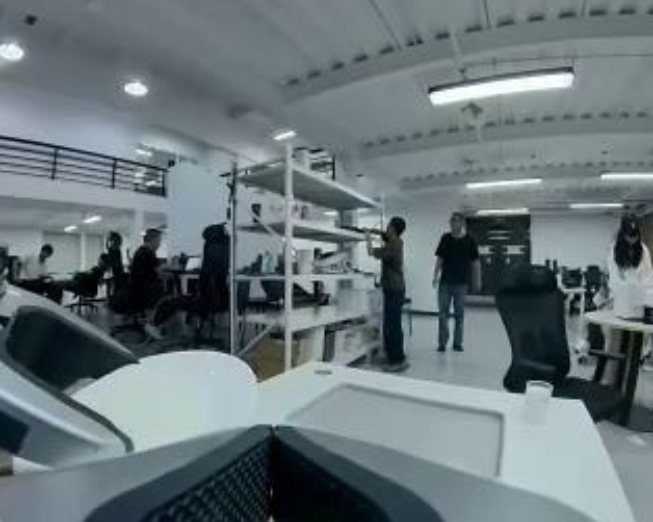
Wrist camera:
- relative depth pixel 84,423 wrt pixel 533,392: -41cm
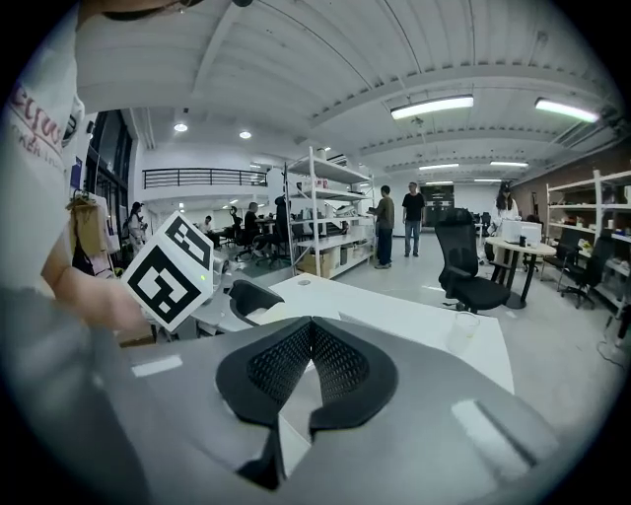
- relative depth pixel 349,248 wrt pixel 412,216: -42cm
